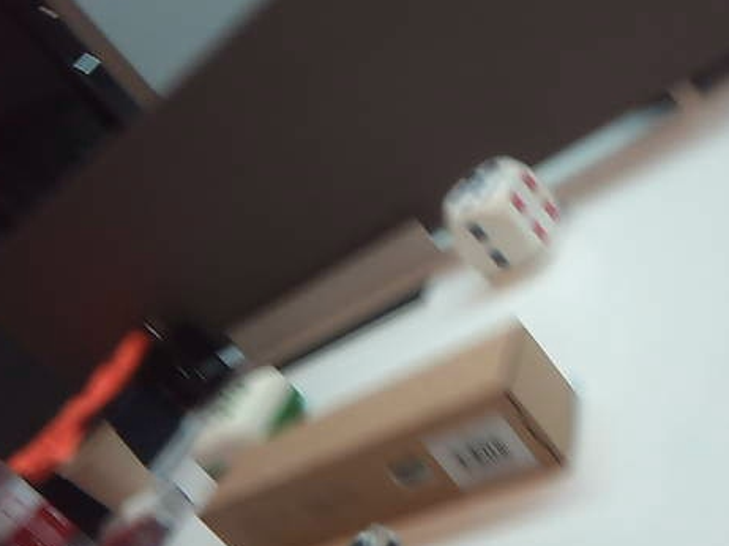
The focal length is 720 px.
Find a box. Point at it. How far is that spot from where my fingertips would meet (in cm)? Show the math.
Where the fingertips would meet: at (375, 542), depth ≈ 9.6 cm
Box: at (477, 422), depth ≈ 43.0 cm
Ahead = object depth - fingertip depth = 43.0 - 9.6 = 33.4 cm
Right of the fingertips ≈ 2.9 cm
Down from the fingertips ≈ 5.8 cm
Straight-line distance = sqrt(ahead^2 + right^2 + down^2) = sqrt(33.4^2 + 2.9^2 + 5.8^2) = 34.0 cm
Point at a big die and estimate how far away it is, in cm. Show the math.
Pixel: (502, 216)
Edges: (458, 252), (539, 182)
Apparent span = sqrt((539 - 458)^2 + (252 - 182)^2) = 107 px
True span ≈ 10.2 cm
Distance = focal length * true span / apparent span = 720 * 10.2 / 107 = 68.6 cm
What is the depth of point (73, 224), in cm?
101.4
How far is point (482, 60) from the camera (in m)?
0.748
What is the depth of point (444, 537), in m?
0.446
